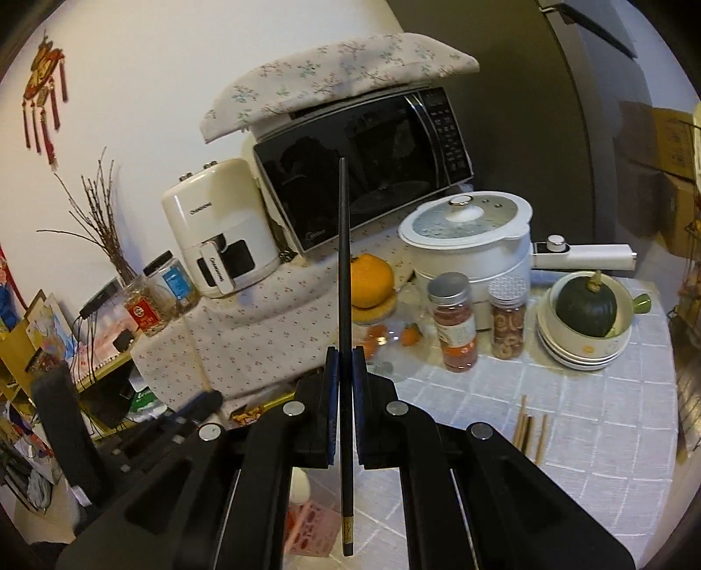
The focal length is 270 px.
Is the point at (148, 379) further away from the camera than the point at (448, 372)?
Yep.
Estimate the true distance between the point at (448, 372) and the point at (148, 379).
About 74.6 cm.
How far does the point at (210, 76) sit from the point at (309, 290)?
About 74.7 cm.
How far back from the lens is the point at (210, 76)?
About 55.9 cm.
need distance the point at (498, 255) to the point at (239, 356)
About 60.5 cm.
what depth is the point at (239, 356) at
About 63.1 cm.
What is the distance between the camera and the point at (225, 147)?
About 68.4 cm.
